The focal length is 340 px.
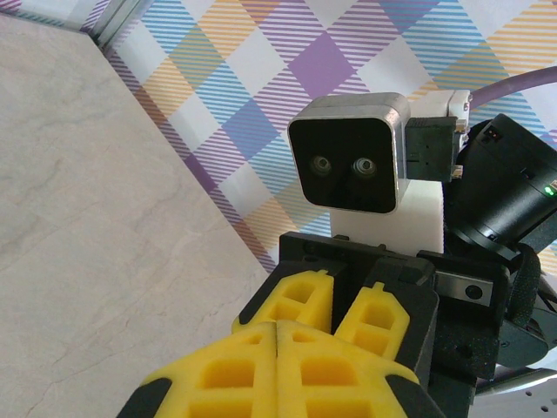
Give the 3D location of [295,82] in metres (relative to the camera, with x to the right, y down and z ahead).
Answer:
(0.040, -0.234, 0.625)

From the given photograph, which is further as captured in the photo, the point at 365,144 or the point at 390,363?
the point at 365,144

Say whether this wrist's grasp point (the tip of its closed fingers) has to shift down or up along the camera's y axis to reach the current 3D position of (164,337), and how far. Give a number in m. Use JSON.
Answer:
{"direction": "down", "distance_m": 0.117}

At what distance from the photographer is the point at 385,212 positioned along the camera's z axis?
137 mm

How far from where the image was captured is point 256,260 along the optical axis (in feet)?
2.156

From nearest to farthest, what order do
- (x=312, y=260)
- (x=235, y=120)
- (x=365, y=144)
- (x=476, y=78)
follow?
(x=365, y=144) → (x=312, y=260) → (x=476, y=78) → (x=235, y=120)

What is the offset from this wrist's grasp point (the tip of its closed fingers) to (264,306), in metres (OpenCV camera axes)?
(-0.004, 0.000, 0.032)

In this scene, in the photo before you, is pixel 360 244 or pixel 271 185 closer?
pixel 360 244

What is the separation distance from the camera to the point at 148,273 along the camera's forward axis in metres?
0.442

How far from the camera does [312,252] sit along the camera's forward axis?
0.516ft

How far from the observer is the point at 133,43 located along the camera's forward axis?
2.271 ft

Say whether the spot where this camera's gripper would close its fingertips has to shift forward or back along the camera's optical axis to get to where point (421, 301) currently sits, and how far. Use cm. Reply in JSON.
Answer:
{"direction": "forward", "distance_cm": 1.9}

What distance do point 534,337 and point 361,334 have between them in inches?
6.46

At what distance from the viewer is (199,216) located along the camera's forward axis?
59.3 cm

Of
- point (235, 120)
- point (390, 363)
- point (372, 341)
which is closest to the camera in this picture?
point (390, 363)

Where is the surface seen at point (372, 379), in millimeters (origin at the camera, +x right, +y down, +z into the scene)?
(18, 31, 62)

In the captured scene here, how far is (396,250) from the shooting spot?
16.0 cm

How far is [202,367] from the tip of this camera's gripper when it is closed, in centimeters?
3.0

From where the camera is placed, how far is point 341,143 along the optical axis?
5.05 inches

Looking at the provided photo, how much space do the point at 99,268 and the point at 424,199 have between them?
1.211 ft

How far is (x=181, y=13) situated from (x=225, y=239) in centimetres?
44.0

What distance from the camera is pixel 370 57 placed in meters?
0.578

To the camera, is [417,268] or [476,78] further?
[476,78]

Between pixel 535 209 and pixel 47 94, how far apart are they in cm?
56.6

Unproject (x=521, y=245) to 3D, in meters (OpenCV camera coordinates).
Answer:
(0.136, 0.019, 0.186)

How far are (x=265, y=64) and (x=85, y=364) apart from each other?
0.544m
